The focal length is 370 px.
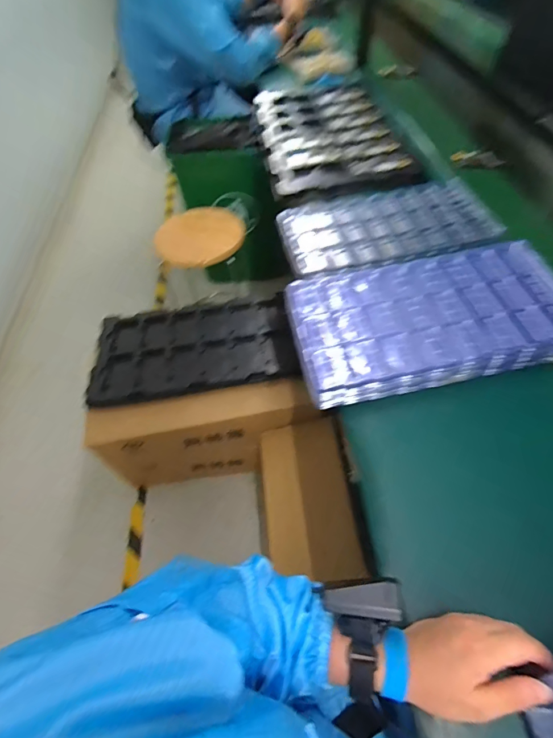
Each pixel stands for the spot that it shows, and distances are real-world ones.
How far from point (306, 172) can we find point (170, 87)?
0.913 meters

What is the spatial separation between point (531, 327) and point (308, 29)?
1456 millimetres

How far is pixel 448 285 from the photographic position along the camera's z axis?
22.55 inches

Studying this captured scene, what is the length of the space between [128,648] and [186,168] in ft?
4.880

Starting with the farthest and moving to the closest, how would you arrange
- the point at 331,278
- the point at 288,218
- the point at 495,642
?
the point at 288,218 > the point at 331,278 > the point at 495,642

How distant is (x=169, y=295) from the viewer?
1.641m

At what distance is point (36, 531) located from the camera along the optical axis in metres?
1.295

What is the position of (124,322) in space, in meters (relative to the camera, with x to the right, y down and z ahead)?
(-0.451, -0.136, 1.134)

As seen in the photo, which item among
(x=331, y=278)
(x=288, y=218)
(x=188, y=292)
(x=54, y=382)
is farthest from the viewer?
(x=188, y=292)

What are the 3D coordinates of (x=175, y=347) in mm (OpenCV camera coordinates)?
(-280, -59, 1052)

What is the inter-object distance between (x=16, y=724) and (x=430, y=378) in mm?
488

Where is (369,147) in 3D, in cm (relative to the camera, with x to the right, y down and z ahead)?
(23.0, -54.3, 93.3)

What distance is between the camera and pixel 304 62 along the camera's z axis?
1.258m

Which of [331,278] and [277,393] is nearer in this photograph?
[331,278]

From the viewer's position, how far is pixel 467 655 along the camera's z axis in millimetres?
294

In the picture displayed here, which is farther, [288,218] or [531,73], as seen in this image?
[531,73]

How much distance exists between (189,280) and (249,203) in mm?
408

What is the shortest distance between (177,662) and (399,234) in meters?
0.734

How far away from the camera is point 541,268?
0.583 meters

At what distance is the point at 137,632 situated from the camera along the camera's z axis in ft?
0.596

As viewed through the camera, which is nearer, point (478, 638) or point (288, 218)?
point (478, 638)

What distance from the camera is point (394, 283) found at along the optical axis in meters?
0.588

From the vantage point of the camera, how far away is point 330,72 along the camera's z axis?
1230 millimetres
